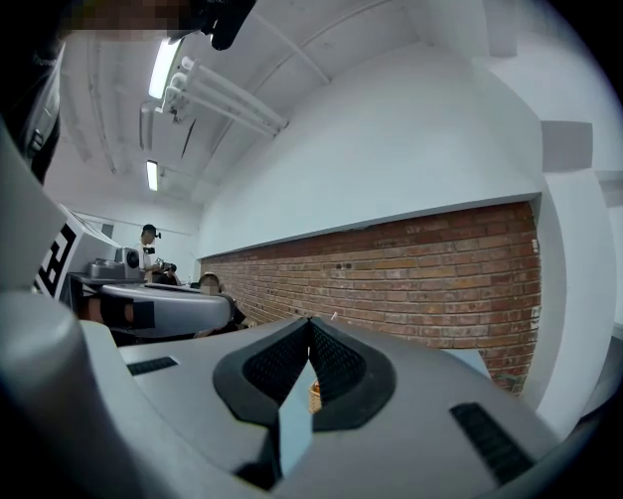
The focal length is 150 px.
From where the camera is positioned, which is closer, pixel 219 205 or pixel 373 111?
pixel 373 111

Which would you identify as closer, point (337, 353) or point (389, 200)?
point (337, 353)

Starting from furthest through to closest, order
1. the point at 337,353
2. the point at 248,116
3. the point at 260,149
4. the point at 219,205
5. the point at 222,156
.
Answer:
1. the point at 219,205
2. the point at 222,156
3. the point at 260,149
4. the point at 248,116
5. the point at 337,353

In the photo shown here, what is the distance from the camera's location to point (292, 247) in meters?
1.255

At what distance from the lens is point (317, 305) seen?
1017mm

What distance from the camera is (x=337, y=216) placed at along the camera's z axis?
84.7 cm

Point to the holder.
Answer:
[315,397]

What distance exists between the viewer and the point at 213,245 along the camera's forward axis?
2513 millimetres

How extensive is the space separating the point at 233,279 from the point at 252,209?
3.489 ft

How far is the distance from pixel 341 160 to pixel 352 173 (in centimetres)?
14.6

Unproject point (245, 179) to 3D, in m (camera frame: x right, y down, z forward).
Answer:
(-0.913, -0.970, 1.874)

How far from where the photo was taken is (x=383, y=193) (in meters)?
0.682

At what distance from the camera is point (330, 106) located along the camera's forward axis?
1001 mm

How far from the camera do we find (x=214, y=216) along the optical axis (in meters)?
2.760

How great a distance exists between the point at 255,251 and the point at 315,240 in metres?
0.862

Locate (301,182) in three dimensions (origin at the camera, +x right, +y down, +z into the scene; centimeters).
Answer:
(-7.7, -51.5, 108.9)

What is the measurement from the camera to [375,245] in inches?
32.08

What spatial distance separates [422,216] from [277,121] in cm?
173.5
